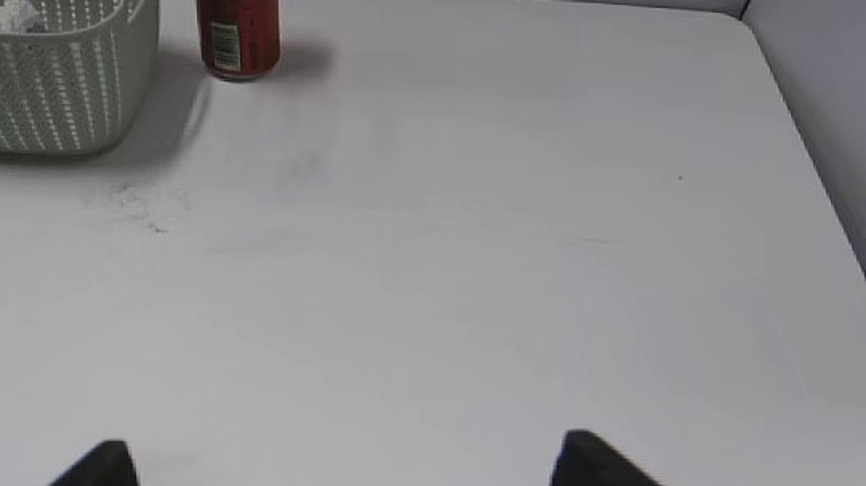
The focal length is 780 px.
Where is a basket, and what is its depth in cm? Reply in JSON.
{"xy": [2, 79], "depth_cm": 42.7}
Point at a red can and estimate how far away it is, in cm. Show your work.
Location: (236, 23)
Opposite edges: (199, 31), (279, 31)
Apparent size = 279 − 199 = 80 px
Real size ≈ 5.3 cm
Distance = focal length × real size ÷ apparent size = 780 × 5.3 ÷ 80 = 51.7 cm
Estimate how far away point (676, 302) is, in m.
0.426
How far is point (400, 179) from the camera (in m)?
0.486
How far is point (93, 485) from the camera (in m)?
0.101
